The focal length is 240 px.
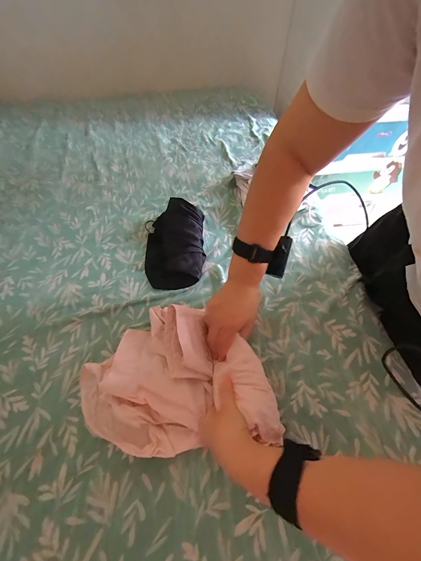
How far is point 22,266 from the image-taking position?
1.817ft

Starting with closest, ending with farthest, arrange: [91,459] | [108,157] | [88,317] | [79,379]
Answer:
1. [91,459]
2. [79,379]
3. [88,317]
4. [108,157]

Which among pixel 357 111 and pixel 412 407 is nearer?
pixel 357 111

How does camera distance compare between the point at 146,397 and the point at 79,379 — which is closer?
the point at 146,397

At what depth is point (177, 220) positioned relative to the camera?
22.27 inches

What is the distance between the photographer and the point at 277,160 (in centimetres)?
33.6

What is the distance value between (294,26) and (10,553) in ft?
5.238

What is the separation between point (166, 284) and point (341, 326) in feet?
1.166

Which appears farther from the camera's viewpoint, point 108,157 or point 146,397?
point 108,157

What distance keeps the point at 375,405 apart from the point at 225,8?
1.211m

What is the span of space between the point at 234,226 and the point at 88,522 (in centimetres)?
58.3

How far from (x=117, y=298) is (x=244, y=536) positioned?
1.378 feet

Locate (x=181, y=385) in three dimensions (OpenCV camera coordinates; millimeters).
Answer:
(-44, 160, 371)

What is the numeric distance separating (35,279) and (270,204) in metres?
0.519

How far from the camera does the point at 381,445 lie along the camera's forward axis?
1.171 ft

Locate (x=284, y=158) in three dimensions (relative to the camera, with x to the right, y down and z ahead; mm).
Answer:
(100, -165, 329)

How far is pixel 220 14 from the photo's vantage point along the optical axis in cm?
81.8

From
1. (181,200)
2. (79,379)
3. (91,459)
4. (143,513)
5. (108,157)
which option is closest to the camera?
(143,513)

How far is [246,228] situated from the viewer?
37.7cm

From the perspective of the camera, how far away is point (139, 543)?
1.001 feet

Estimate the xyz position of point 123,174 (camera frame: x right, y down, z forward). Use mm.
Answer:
(-263, -322, 740)

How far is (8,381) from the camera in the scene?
0.415 metres

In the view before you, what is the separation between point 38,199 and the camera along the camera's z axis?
67.3 centimetres
